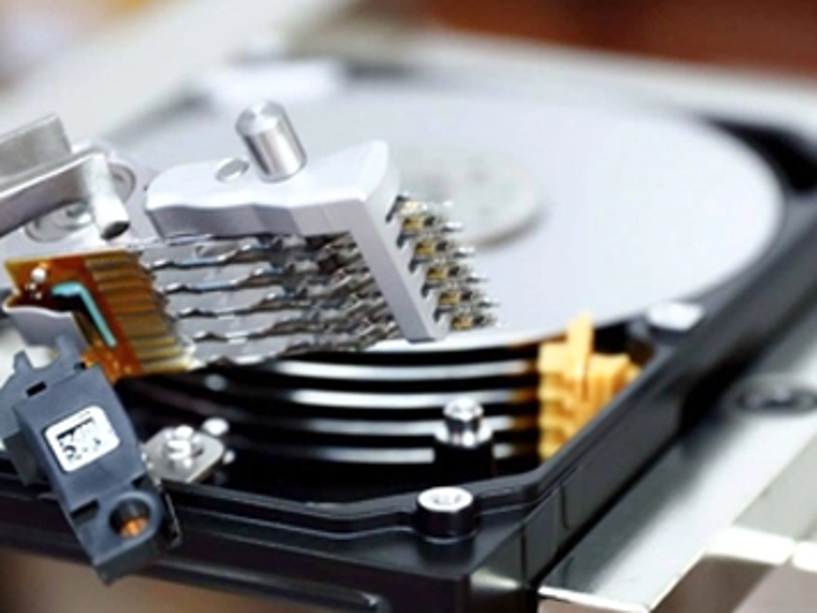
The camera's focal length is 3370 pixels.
The distance between the lens and the gold contact pad is 378 mm.
In camera coordinates, the black plastic component seen at (86, 460) has a depth of 356 mm.
Seen from the camera, the silver cylinder seen at (271, 141) lies at a depth of 356 mm.
The small white label is at a depth of 357 mm.
The surface at (301, 177) and the black plastic component seen at (86, 460) sit about 38 mm from each other.
From the viewpoint of this photo, the surface at (301, 177) is 356 mm away.
